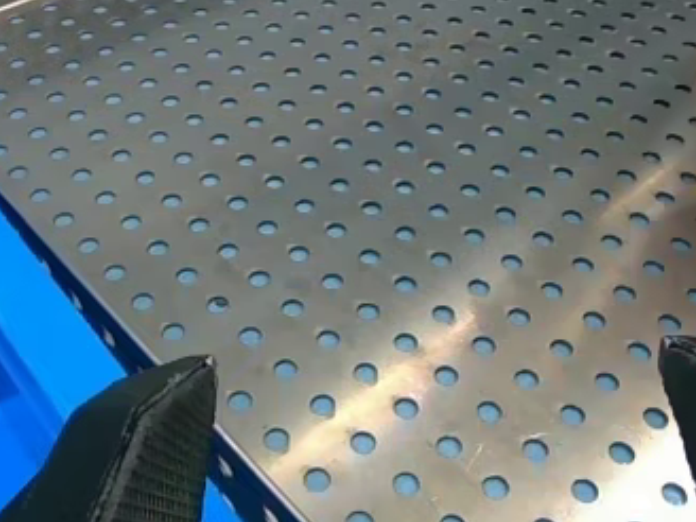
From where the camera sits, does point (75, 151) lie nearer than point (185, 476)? no
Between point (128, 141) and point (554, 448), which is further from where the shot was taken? point (128, 141)
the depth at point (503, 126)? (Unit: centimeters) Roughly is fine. 30 cm
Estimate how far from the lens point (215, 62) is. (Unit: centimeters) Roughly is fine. 32 cm
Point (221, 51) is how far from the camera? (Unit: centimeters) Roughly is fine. 33 cm
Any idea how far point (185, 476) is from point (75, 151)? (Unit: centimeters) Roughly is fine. 21 cm
